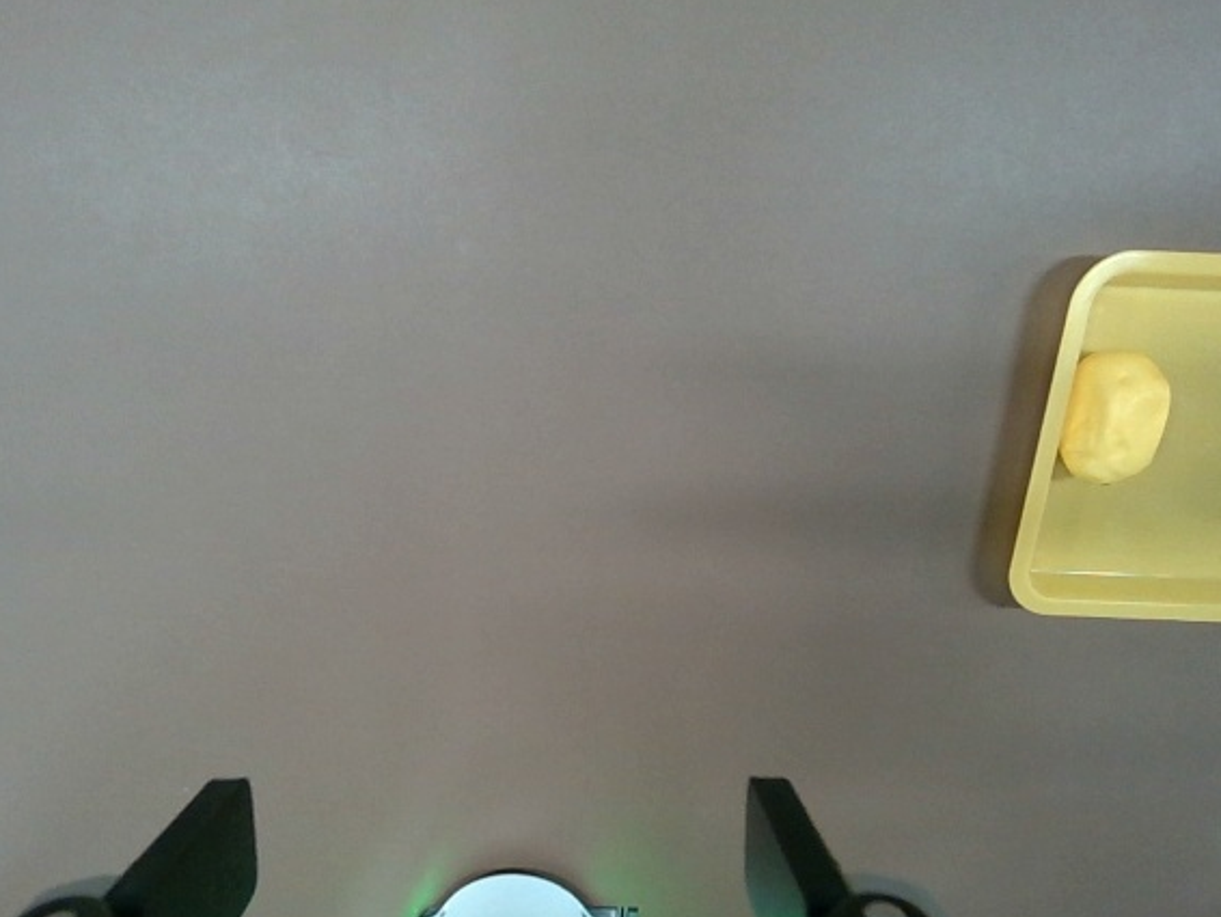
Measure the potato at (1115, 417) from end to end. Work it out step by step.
Physical size ≈ 8.7 cm
Opposite edges: (1100, 481), (1132, 353)
Size in pixels = sqrt((1132 - 1100)^2 + (481 - 353)^2) = 132 px
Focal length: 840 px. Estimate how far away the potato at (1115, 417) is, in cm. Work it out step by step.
Depth = focal length * physical size / size in pixels = 840 * 8.7 / 132 = 55.4 cm
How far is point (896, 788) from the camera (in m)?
0.693
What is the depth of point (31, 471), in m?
0.631
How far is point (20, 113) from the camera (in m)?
0.555
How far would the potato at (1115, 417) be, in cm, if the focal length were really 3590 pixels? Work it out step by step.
Depth = focal length * physical size / size in pixels = 3590 * 8.7 / 132 = 236.6 cm
